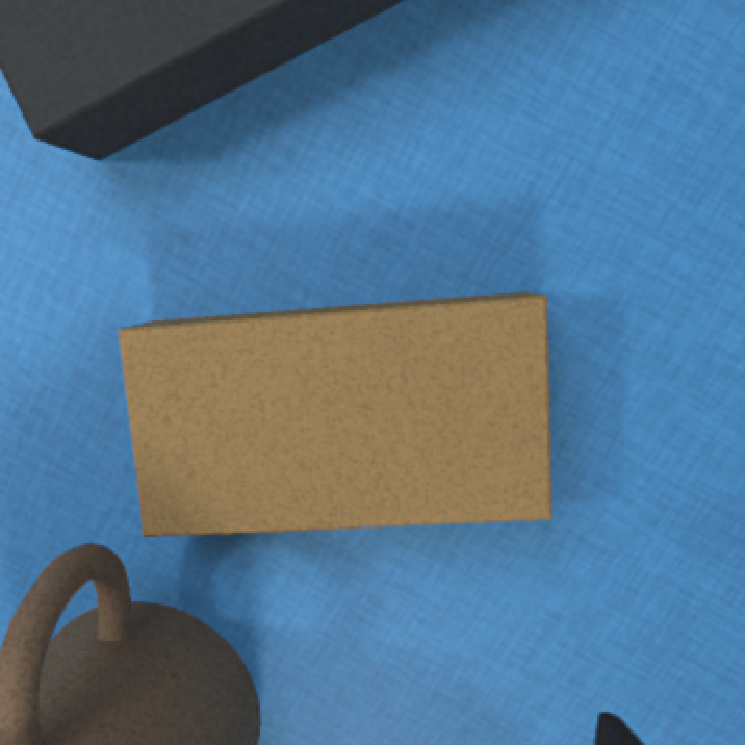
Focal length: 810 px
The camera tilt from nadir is 8°.
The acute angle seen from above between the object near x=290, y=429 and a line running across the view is 4°.
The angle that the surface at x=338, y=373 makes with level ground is 0°.
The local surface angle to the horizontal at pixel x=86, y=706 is 90°.
